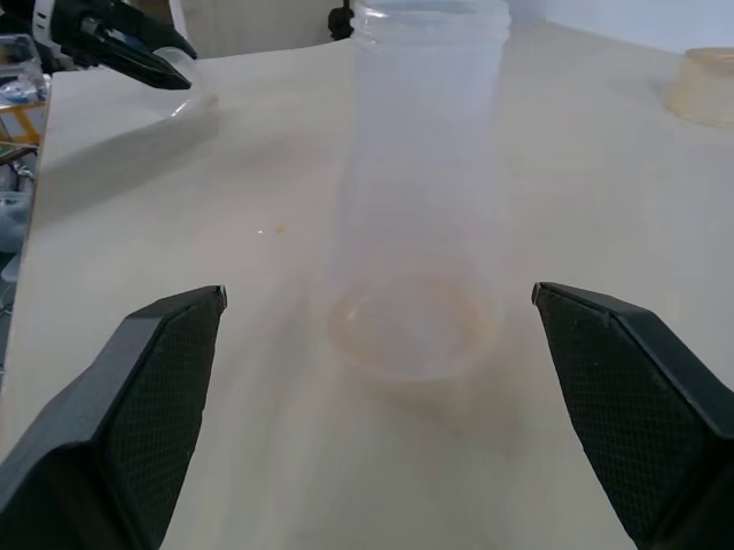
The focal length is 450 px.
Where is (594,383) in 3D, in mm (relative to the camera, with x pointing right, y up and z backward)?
(40, -19, -77)

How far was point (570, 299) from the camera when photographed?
89mm

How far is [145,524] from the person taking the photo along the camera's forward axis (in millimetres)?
63

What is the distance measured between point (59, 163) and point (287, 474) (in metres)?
0.373

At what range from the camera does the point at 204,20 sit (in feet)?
2.609

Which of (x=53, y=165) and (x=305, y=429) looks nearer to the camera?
(x=305, y=429)

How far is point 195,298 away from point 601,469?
0.260ft

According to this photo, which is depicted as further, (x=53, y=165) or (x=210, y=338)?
(x=53, y=165)

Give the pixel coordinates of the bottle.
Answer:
(420, 228)

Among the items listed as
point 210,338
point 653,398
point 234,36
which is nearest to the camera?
point 653,398

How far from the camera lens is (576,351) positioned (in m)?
0.084

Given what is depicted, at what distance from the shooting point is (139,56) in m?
0.355

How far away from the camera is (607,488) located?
0.247 ft

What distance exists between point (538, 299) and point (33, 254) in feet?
0.988

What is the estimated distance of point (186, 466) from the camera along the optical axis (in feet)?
0.254

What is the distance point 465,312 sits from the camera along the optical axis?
21.7 centimetres

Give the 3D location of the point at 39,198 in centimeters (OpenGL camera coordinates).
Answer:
(-24.6, 5.8, -34.2)

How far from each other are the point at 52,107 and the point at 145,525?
1.904 feet
